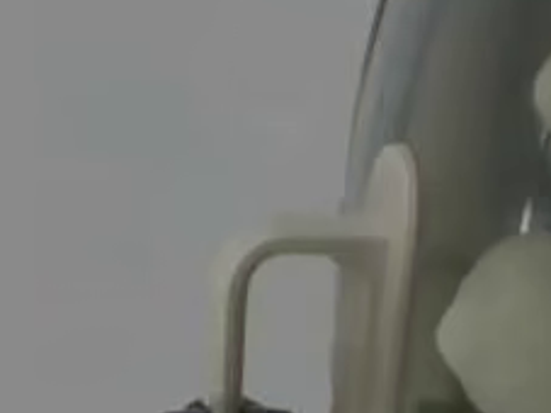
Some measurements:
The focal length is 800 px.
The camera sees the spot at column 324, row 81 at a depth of 19 inches.
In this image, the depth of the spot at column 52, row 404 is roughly 19 inches.
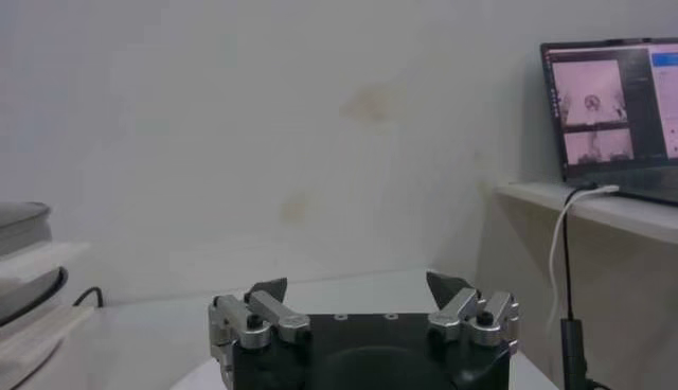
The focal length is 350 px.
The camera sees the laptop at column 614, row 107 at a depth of 27 inches.
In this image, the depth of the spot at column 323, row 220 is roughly 26 inches.
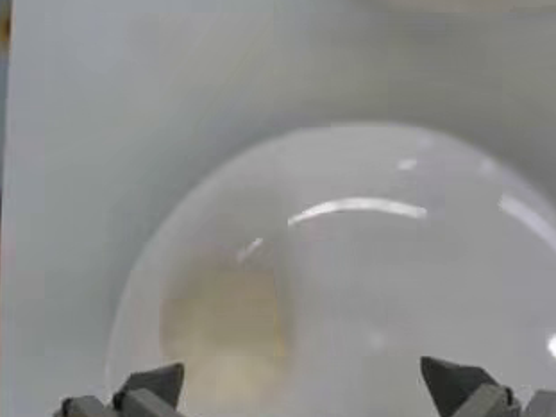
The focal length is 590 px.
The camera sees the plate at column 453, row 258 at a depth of 14 inches.
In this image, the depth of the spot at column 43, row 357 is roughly 14 inches.
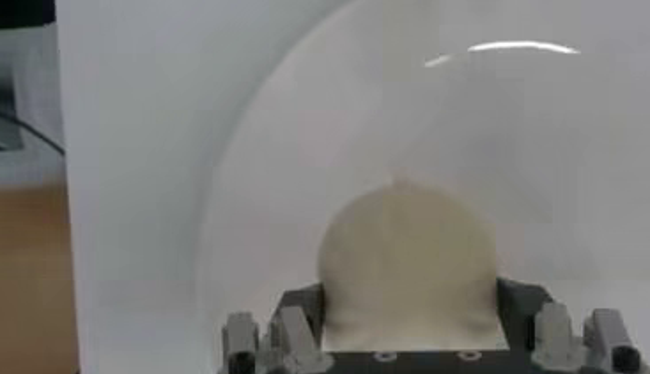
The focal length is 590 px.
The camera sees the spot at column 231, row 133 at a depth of 12 inches.
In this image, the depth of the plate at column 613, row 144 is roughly 11 inches.
